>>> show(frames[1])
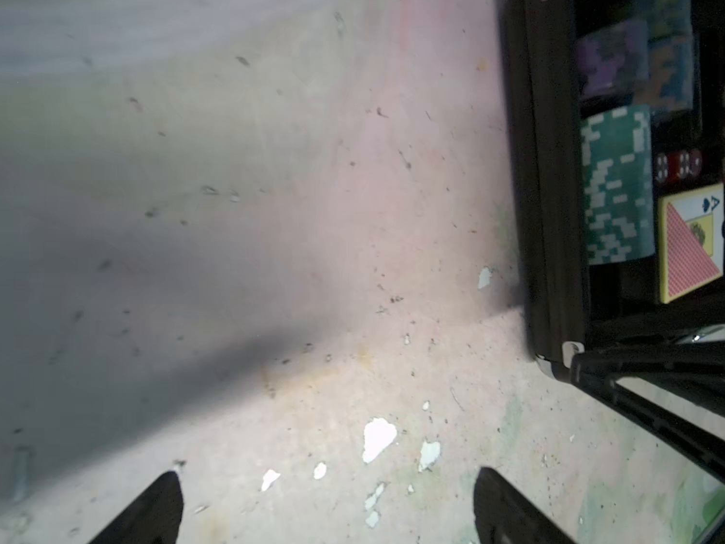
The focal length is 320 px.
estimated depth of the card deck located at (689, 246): 23.1 cm.
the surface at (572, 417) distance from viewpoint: 23.2 cm.
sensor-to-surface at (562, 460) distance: 23.0 cm.
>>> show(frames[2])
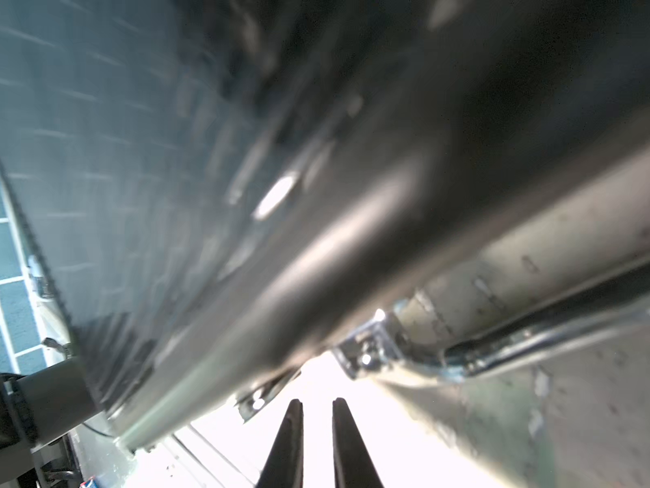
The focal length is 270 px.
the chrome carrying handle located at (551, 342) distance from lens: 7.5 cm.
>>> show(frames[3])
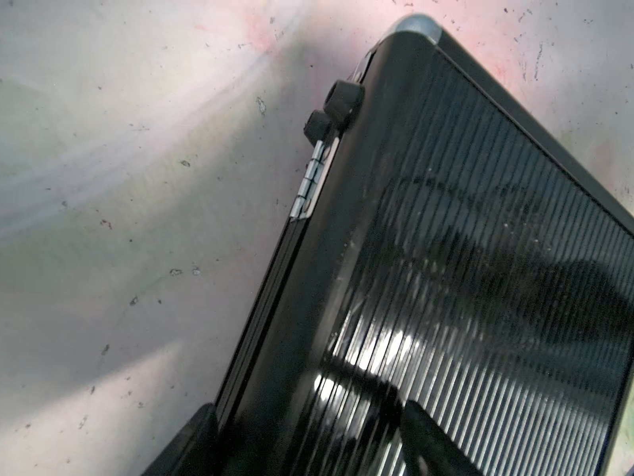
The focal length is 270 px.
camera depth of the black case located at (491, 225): 10.9 cm.
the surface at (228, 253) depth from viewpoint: 12.9 cm.
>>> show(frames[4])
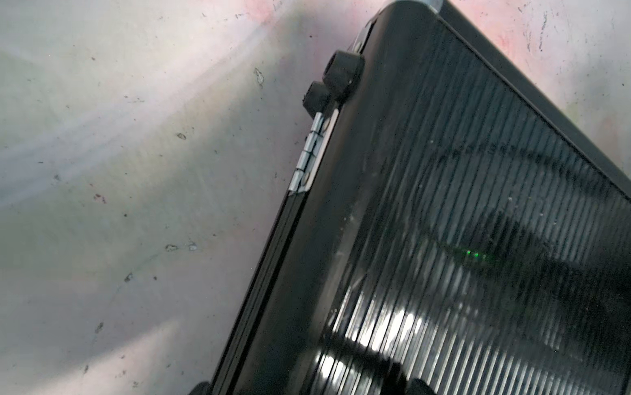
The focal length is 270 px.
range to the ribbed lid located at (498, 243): 10.5 cm.
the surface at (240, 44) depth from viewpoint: 13.3 cm.
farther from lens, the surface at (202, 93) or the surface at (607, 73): The surface at (607, 73).
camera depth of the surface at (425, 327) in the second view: 9.3 cm.
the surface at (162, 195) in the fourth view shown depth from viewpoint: 12.0 cm.
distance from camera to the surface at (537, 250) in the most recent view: 11.4 cm.
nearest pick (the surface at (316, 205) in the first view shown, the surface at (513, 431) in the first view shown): The surface at (316, 205) in the first view shown.
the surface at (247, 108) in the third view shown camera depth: 13.0 cm.
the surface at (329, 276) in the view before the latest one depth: 8.2 cm.
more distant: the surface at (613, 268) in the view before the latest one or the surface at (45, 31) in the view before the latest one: The surface at (613, 268) in the view before the latest one.
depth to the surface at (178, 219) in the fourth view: 12.2 cm.
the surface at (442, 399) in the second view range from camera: 9.5 cm.
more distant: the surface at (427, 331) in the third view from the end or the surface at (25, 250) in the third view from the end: The surface at (25, 250) in the third view from the end.
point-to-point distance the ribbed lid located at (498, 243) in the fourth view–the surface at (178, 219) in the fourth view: 13.4 cm.
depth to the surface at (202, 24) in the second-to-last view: 12.1 cm.
